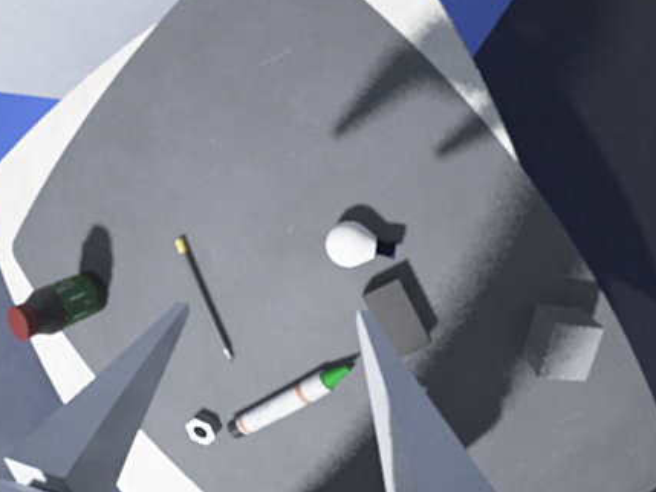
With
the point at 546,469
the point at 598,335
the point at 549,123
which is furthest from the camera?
the point at 549,123

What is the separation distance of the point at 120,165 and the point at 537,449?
45.0cm

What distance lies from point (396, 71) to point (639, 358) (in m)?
0.801

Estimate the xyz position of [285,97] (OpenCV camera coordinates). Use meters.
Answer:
(-0.030, -0.108, 0.269)

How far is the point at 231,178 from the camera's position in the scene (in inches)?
11.34

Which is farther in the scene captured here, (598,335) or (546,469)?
(546,469)

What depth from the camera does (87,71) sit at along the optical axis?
53.0cm

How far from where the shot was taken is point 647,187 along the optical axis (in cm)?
45.5

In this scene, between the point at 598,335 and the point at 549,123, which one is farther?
the point at 549,123

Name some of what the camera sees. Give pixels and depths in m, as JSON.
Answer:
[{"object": "pen", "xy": [202, 297], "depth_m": 0.304}, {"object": "bulb", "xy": [357, 245], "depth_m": 0.253}, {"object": "bottle", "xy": [58, 306], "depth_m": 0.268}, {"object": "block", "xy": [396, 315], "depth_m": 0.267}, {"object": "nut", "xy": [199, 431], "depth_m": 0.336}, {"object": "marker", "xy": [288, 401], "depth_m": 0.298}]

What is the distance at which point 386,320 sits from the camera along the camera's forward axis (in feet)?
0.884

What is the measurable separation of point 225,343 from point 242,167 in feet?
0.471

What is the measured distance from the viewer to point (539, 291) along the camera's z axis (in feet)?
0.871

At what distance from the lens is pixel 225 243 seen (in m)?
0.299

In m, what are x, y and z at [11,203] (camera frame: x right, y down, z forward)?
(-0.352, -0.046, 0.337)

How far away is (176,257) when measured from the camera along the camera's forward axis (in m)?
0.309

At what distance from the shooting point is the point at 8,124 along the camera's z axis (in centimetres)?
136.8
